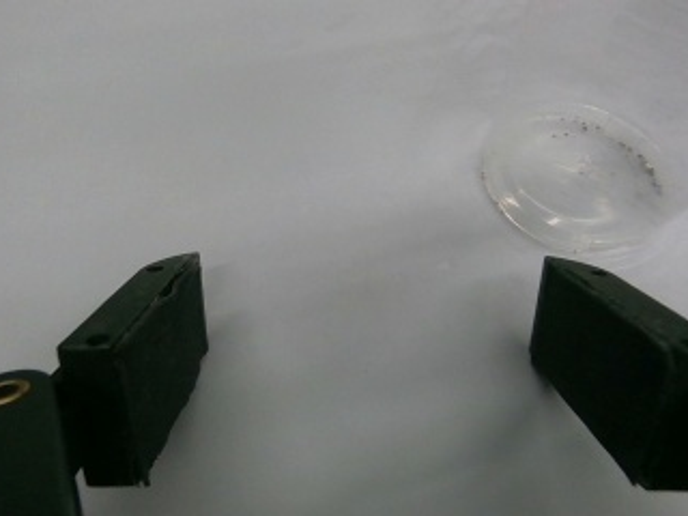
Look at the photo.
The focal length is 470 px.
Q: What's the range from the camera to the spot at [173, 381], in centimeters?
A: Roughly 7.5 centimeters.
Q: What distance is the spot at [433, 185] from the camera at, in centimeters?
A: About 12.8 centimeters.
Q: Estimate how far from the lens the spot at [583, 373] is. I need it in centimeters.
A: 7.8 centimeters from the camera.
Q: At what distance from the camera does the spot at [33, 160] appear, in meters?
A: The depth is 0.128 meters.
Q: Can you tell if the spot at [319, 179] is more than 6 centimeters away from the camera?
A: Yes
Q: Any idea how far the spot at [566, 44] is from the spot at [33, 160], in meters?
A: Just about 0.172 meters.
